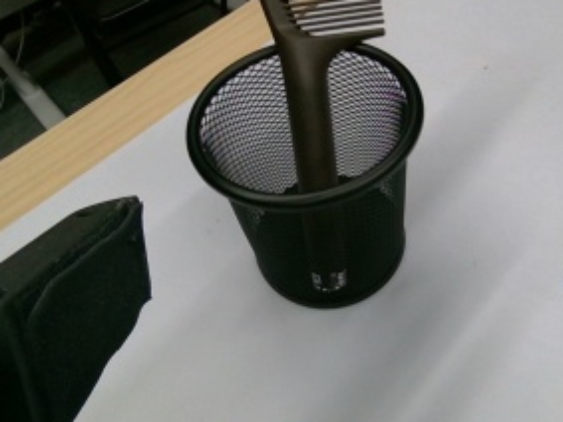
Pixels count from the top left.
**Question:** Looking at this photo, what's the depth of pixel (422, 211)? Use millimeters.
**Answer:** 240 mm

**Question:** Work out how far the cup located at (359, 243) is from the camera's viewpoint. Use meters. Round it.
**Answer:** 0.18 m

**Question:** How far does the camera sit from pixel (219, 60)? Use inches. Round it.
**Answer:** 15 in

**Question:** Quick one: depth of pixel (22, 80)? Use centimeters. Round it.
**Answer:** 146 cm

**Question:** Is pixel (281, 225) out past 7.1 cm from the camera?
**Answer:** yes

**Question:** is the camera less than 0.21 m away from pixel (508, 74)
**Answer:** no

